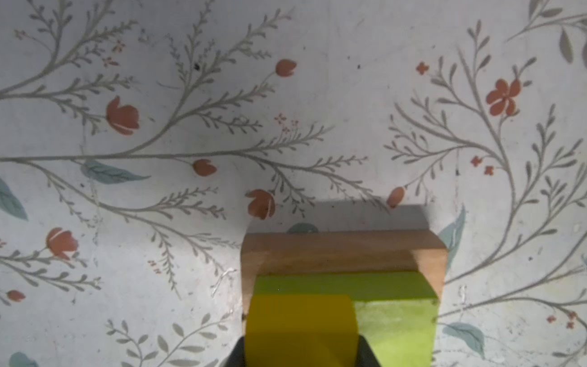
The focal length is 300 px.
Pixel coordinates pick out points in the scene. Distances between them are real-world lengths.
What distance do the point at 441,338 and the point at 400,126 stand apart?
9.5 cm

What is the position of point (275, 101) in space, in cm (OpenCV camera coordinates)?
(-0.6, -2.7, 10.7)

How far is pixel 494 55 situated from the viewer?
0.345ft

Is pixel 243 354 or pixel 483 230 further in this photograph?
pixel 483 230

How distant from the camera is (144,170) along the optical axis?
112 millimetres

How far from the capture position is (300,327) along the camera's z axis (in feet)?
0.27

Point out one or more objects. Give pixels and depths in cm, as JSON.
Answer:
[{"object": "lime-green bar", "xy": [386, 316], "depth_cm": 9.7}, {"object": "tan bars", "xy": [339, 249], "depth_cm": 11.0}, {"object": "yellow cube", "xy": [298, 350], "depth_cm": 8.2}]

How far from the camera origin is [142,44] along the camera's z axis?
10.1cm

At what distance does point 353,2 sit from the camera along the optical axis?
0.326ft

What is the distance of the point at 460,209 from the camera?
121 millimetres

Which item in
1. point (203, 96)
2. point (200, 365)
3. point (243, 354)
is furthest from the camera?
point (200, 365)

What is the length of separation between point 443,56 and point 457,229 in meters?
0.06

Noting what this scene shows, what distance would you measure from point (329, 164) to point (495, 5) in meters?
0.07

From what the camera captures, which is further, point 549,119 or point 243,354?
point 549,119

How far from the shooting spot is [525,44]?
0.10m

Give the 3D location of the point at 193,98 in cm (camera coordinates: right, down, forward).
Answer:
(-3.4, -2.8, 10.6)

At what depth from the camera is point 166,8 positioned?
0.10 meters

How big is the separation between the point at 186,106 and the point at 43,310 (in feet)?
0.33
